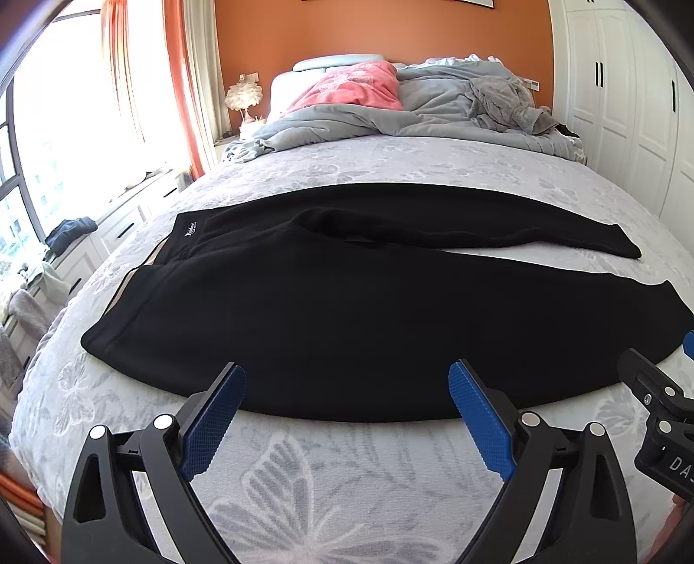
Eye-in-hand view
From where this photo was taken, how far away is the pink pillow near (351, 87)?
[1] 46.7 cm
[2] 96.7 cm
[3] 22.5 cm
[2]
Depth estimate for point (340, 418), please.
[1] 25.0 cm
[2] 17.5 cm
[2]
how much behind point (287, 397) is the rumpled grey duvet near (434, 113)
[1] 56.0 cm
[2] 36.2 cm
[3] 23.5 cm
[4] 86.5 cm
[4]
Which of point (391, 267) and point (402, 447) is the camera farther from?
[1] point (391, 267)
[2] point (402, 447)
[1]
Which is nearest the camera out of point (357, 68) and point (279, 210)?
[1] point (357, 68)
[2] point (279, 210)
[2]
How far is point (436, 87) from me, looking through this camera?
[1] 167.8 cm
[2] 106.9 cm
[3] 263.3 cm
[2]
